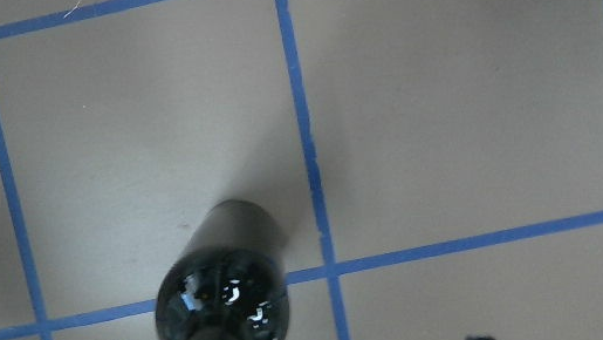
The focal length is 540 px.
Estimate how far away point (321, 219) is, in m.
0.431
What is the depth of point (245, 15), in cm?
41.7
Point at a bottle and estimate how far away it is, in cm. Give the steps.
Position in the image: (221, 308)
Edges: (156, 316), (288, 316)
Size in the image = 288 − 156 = 132 px
True size ≈ 6.9 cm
Distance = focal length × true size / size in the image = 540 × 6.9 / 132 = 28.2 cm
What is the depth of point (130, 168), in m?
0.431
